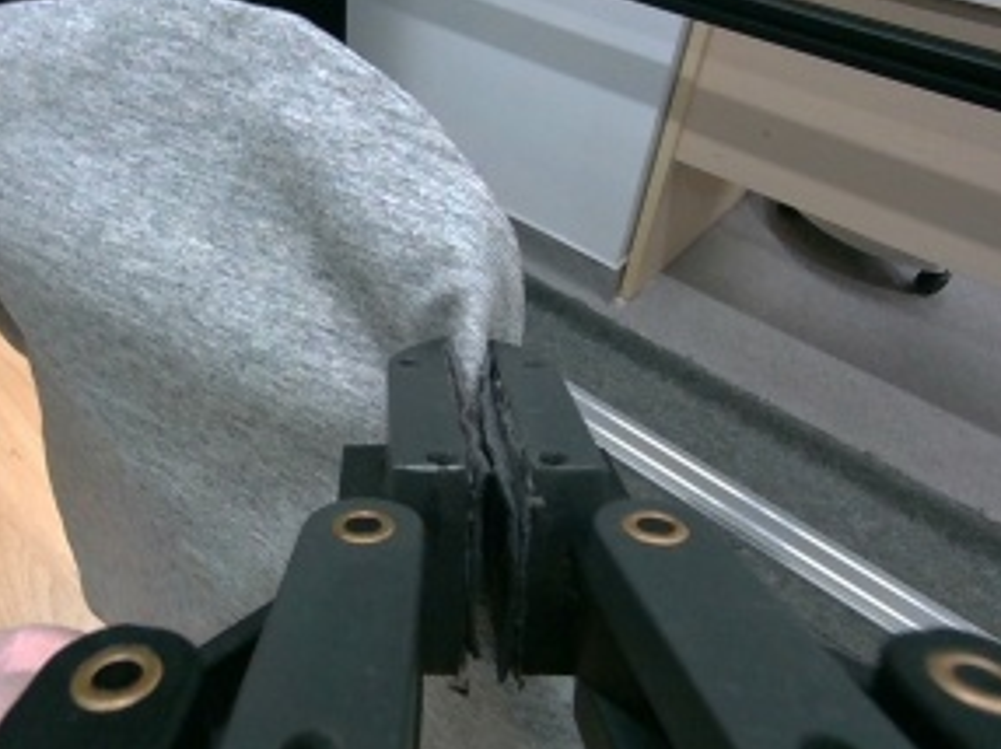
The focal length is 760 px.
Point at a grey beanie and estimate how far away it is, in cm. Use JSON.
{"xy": [190, 271], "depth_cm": 12.6}
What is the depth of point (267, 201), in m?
0.13
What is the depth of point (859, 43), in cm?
73.7
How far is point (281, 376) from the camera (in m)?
0.12
